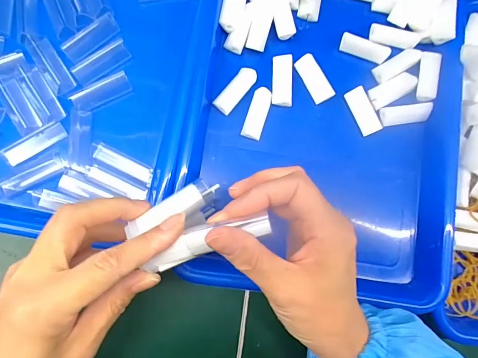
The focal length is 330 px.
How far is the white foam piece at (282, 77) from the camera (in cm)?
31.3
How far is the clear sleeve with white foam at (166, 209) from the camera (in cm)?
22.5
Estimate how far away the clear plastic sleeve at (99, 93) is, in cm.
30.0
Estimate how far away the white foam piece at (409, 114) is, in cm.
32.0
